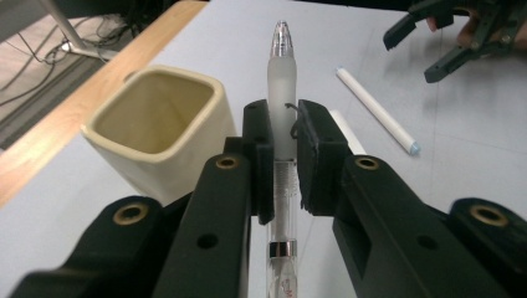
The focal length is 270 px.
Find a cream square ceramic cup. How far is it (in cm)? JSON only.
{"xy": [155, 130], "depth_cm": 24.1}
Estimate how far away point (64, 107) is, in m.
0.39
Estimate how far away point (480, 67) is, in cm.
33.7
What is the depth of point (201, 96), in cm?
21.0
